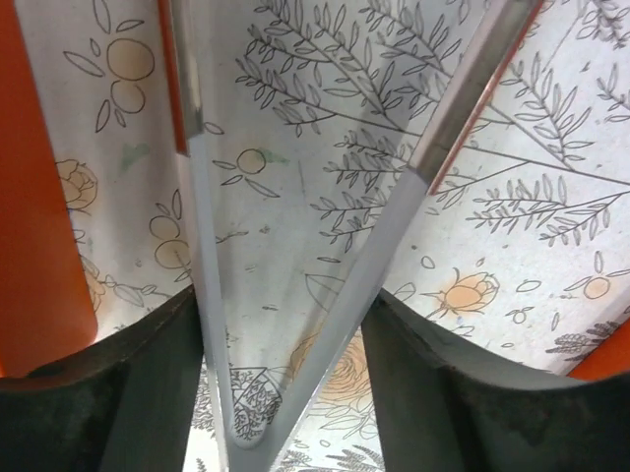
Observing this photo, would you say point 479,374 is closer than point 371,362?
Yes

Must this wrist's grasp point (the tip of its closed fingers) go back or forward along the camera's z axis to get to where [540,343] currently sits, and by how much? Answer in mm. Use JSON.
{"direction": "forward", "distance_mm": 22}

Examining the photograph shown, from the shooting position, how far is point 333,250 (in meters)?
0.145

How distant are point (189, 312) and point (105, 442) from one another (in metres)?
0.056

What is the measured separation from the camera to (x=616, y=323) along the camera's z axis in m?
0.168

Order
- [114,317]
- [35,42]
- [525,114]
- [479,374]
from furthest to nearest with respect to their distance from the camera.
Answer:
1. [114,317]
2. [525,114]
3. [35,42]
4. [479,374]

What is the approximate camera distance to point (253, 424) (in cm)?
18.0

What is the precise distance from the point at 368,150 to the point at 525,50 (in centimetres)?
5.0

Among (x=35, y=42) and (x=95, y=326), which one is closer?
(x=35, y=42)

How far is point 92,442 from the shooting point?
5.9 centimetres

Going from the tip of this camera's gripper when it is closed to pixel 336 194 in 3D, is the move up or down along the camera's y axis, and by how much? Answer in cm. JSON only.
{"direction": "up", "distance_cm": 3.3}

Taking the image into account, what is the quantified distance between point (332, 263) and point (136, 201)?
6.7cm

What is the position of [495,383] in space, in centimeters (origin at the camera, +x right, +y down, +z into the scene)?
(2.7, 2.2, 6.5)

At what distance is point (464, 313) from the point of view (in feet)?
0.527

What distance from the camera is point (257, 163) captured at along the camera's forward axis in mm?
129

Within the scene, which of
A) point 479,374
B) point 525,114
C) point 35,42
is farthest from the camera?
point 525,114

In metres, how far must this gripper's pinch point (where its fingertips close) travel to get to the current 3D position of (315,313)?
0.015

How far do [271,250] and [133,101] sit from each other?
0.062 meters

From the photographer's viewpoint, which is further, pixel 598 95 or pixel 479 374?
pixel 598 95

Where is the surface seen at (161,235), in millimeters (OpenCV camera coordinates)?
(-50, 0, 137)

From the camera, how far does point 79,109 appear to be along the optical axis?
0.117 m

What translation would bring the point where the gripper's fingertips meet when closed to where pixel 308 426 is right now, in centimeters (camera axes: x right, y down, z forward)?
(0.8, 6.2, 3.4)

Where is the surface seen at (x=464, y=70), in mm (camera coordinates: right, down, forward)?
(41, -46, 121)

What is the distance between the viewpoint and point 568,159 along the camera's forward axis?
5.37 inches

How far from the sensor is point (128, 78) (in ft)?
0.376

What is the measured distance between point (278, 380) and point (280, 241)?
0.205ft

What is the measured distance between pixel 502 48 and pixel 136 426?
129mm
